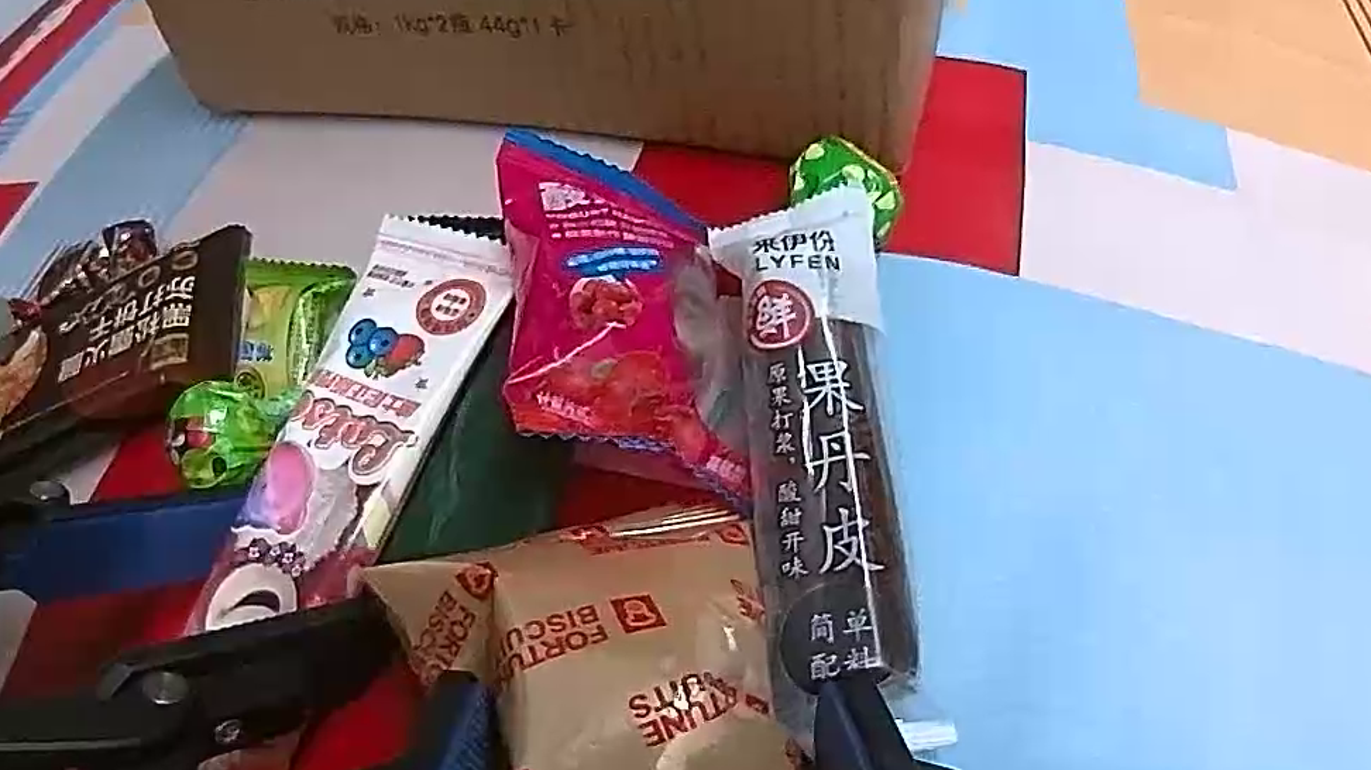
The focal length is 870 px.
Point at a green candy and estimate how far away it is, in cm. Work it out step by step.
Position in the image: (824, 165)
Opposite edges: (796, 159), (899, 212)
Apparent size = √((899 - 796)² + (212 - 159)²) = 116 px
Actual size ≈ 2.4 cm
Distance = focal length × actual size / apparent size = 870 × 2.4 / 116 = 18.0 cm
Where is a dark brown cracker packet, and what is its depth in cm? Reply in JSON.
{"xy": [119, 350], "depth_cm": 18.5}
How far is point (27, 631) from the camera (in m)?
0.167
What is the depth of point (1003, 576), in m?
0.144
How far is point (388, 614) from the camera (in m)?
0.134
